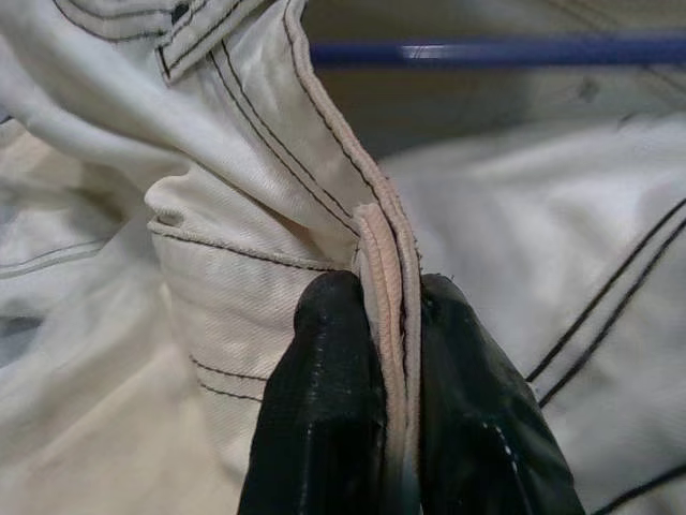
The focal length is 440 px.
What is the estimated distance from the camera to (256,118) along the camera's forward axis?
107 mm

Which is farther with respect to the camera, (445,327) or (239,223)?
(239,223)

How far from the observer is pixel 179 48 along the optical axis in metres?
0.118

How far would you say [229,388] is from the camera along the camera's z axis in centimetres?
11.3

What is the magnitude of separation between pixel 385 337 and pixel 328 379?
0.040 feet

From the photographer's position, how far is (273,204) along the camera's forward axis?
10.9cm

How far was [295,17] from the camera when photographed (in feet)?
0.319

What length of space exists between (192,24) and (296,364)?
10.0 centimetres

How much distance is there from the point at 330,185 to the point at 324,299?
0.108 feet

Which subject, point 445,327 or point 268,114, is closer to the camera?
point 445,327

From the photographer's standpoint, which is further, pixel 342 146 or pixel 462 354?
pixel 342 146

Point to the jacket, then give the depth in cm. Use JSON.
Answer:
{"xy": [385, 268], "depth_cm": 7.1}

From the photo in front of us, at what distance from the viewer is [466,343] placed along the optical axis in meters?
0.064

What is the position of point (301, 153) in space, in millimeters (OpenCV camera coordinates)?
(-11, -24, 99)

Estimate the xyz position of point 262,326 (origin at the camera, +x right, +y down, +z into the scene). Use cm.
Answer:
(-2.2, 1.7, 11.0)

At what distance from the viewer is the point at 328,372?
0.061 m

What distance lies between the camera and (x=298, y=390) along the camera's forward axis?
6.0cm

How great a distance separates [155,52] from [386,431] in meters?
0.118
